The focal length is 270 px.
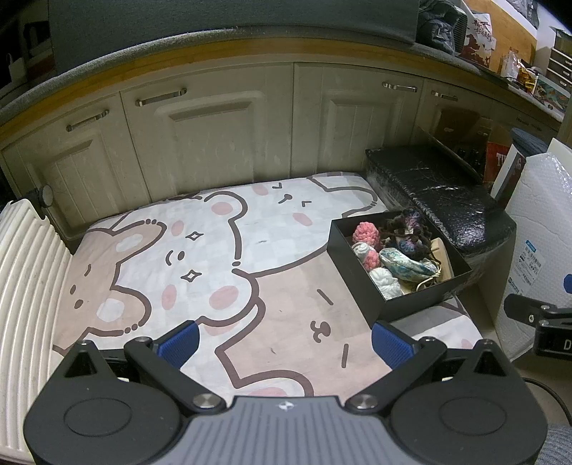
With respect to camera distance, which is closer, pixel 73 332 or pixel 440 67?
pixel 73 332

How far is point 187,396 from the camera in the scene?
63 millimetres

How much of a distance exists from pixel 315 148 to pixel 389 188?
200 millimetres

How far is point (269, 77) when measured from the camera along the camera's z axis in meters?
0.442

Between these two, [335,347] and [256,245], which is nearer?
[335,347]

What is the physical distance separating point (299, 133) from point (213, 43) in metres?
0.289

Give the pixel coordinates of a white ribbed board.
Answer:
(25, 271)

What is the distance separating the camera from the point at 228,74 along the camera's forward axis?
0.415m

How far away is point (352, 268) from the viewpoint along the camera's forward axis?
1.305 feet

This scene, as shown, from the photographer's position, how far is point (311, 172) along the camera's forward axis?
65.3 cm

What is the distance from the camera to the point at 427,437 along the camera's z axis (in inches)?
1.71

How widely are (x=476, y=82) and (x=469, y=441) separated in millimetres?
877

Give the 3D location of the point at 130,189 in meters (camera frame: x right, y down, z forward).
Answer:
(-0.367, -0.171, 0.532)

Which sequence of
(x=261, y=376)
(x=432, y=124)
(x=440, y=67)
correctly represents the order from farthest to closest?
(x=432, y=124) → (x=440, y=67) → (x=261, y=376)

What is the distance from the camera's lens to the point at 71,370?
0.066 m

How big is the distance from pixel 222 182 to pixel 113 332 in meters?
0.412

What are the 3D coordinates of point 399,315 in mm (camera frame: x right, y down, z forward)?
(170, 80, 375)

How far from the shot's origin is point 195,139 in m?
0.501
